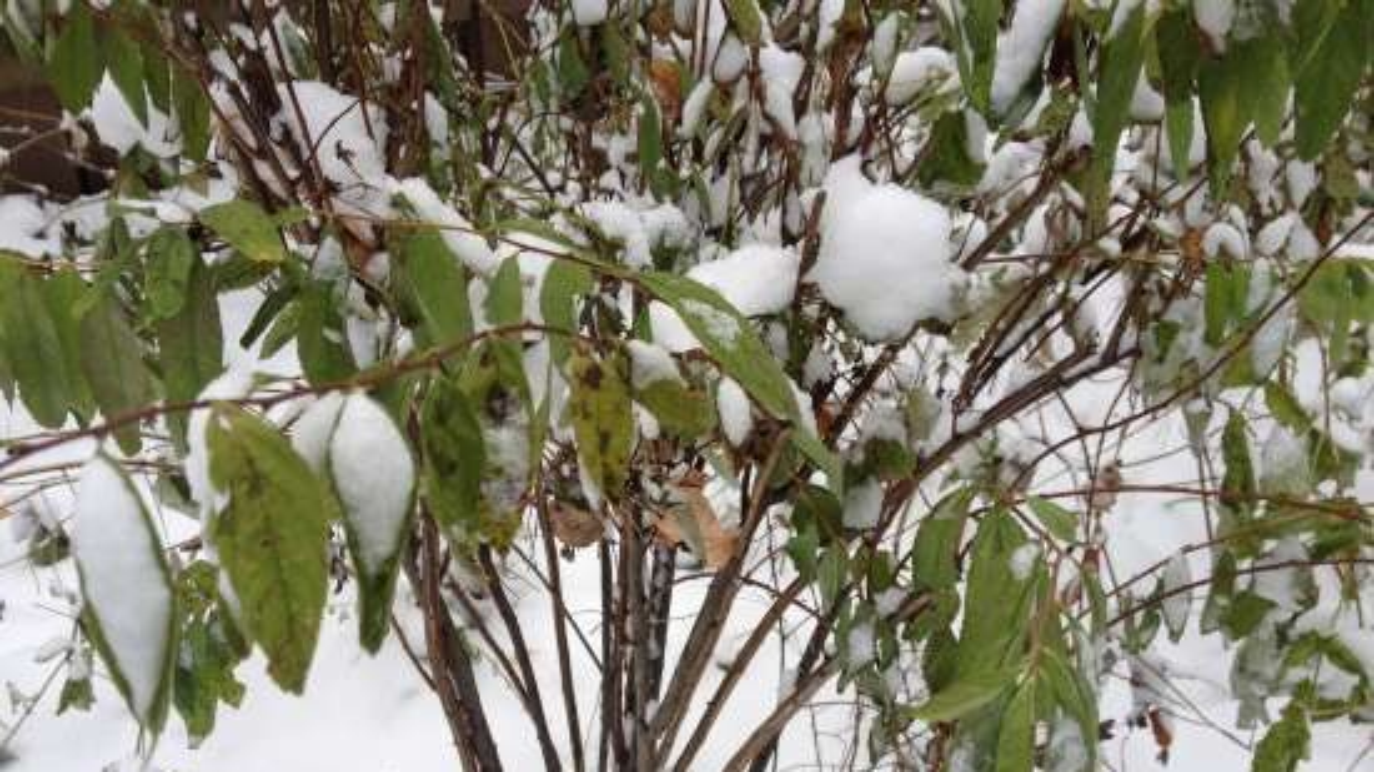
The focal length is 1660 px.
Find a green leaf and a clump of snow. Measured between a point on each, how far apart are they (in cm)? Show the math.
Green leaf: pixel (271, 538), depth ≈ 44.2 cm
Clump of snow: pixel (123, 578), depth ≈ 42.8 cm
Difference in the image plane ≈ 3.6 cm
Depth difference = 44.2 - 42.8 = 1.4 cm
Straight-line distance = √(difference in the image plane² + depth difference²) = √(3.6² + 1.4²) = 3.9 cm
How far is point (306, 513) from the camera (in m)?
0.45
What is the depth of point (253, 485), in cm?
44.5
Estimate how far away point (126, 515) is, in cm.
43.2
